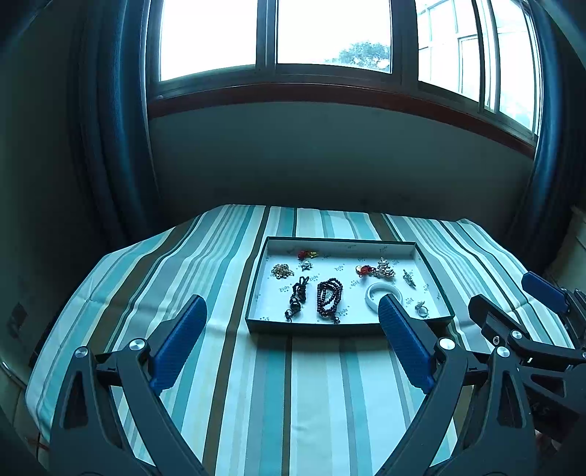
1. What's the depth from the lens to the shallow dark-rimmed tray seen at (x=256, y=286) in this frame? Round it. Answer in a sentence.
Measured from the camera, the shallow dark-rimmed tray seen at (x=256, y=286) is 14in away.
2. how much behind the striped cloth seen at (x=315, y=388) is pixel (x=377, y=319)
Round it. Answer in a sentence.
Pixel (x=377, y=319) sits deeper in the scene than the striped cloth seen at (x=315, y=388), by 3in.
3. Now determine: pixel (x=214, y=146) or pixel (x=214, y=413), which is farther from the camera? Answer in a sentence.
Of the pair pixel (x=214, y=146) and pixel (x=214, y=413), the one farther out is pixel (x=214, y=146).
